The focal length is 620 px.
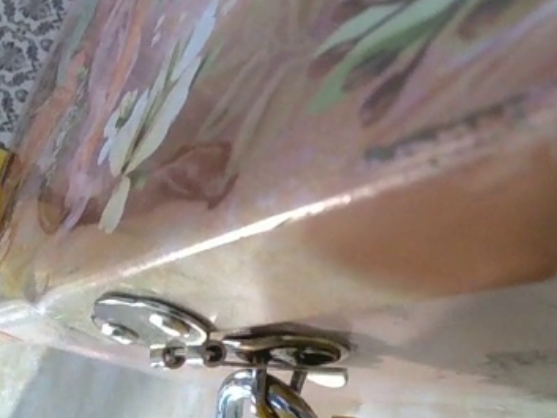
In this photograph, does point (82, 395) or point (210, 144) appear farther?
point (82, 395)

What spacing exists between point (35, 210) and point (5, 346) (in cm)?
39.3

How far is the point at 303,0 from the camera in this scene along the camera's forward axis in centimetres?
6.2

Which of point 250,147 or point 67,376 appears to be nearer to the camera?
point 250,147

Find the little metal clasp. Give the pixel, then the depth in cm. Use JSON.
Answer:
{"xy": [213, 339], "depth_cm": 9.0}

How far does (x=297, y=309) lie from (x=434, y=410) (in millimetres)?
74

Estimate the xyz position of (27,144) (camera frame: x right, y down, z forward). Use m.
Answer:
(-0.063, -0.016, 0.158)

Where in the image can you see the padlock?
(250,403)

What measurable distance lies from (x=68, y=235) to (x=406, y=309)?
5.5cm

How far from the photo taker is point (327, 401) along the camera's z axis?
158 millimetres

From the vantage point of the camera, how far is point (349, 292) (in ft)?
0.206

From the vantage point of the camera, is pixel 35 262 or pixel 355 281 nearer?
pixel 355 281

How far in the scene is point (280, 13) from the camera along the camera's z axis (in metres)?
0.065

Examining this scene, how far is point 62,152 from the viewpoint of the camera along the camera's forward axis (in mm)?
122

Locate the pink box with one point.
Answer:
(431,27)

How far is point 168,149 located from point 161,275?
1.6 cm

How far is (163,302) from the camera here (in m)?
0.079

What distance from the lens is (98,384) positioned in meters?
0.290

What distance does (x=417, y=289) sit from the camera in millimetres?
58

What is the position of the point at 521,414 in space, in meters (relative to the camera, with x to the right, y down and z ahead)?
(0.046, 0.039, 0.114)
